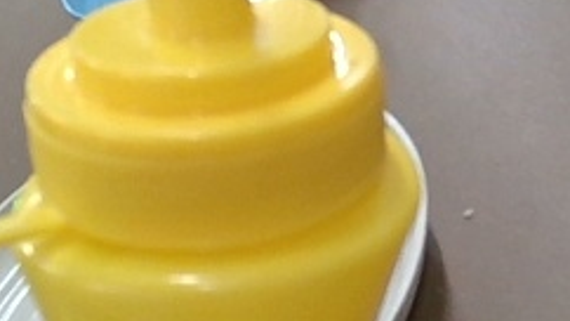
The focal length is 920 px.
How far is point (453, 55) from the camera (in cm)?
37.0
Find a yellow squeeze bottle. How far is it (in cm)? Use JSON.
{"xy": [227, 182], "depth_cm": 8.1}
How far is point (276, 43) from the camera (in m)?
0.086
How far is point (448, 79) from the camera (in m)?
0.358
